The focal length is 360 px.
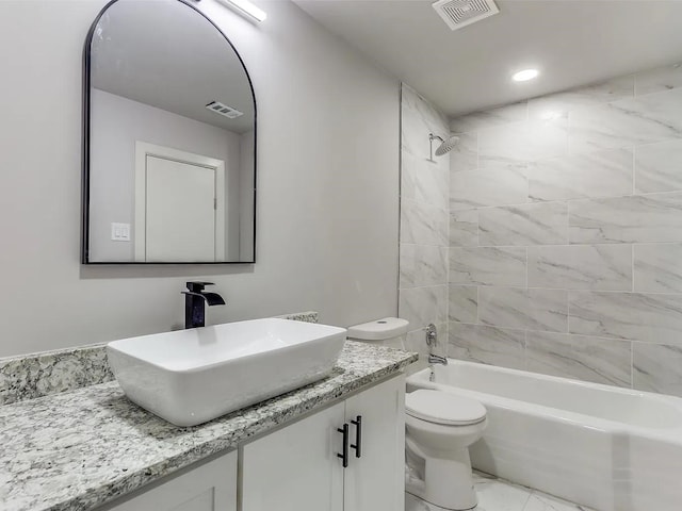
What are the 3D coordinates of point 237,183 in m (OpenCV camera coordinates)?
(-0.42, -0.29, 1.46)

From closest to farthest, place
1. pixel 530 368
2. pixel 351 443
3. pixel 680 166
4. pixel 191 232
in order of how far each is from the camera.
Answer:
pixel 351 443, pixel 191 232, pixel 680 166, pixel 530 368

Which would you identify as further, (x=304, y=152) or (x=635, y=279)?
(x=635, y=279)

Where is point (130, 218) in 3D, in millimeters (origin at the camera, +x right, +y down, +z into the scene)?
(-670, -117, 1154)

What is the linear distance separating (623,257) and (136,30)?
9.40 ft

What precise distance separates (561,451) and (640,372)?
0.92m

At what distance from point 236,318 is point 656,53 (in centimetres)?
277

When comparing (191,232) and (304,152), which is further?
(304,152)

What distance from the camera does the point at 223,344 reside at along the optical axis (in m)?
1.21

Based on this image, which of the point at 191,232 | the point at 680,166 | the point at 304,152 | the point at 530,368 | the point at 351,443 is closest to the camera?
the point at 351,443

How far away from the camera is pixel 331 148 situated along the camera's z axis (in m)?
1.91

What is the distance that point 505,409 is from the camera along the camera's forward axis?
2004mm

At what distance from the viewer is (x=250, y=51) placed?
1.51 metres

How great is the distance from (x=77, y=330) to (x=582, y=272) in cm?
282

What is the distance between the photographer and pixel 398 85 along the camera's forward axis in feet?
8.04

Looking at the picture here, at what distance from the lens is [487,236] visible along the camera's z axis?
9.46ft

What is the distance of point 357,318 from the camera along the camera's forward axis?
2.07m

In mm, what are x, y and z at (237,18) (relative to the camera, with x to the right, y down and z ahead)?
(-417, -953, 1458)

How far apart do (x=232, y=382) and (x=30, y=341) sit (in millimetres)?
605

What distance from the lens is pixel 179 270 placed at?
1.28m

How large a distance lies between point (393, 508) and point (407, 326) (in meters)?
1.09

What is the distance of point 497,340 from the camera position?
283 cm
